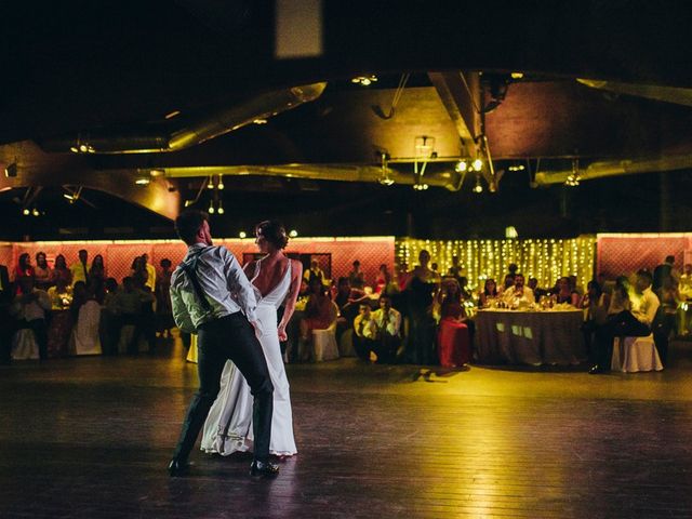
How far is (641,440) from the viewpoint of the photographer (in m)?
5.96

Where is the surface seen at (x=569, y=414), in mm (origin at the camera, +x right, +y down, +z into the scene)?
(1842, 1280, 7043)

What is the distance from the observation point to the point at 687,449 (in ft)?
18.5

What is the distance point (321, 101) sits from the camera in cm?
1170

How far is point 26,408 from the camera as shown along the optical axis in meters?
7.48

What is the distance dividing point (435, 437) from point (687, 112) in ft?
22.5

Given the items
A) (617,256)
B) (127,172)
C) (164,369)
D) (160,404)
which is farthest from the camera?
(617,256)

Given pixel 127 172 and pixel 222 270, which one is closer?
pixel 222 270

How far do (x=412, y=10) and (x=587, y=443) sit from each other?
3732 millimetres

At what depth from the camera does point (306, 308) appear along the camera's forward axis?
39.1ft

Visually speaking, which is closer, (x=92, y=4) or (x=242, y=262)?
(x=92, y=4)

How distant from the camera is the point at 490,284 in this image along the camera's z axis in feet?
44.5

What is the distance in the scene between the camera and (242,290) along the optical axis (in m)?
4.82

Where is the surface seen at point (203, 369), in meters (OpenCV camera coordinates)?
(-0.81, 0.63, 4.89)

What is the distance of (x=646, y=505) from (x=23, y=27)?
713 centimetres

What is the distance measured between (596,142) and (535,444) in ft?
21.7

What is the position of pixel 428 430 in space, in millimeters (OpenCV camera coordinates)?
(609, 1261, 6285)

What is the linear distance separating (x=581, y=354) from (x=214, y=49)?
6414 millimetres

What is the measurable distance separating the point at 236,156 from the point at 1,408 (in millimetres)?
5928

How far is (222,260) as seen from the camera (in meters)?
4.80

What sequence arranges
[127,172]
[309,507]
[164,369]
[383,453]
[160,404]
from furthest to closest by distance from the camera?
[127,172], [164,369], [160,404], [383,453], [309,507]

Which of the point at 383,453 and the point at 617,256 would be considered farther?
the point at 617,256

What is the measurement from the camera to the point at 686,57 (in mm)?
6789
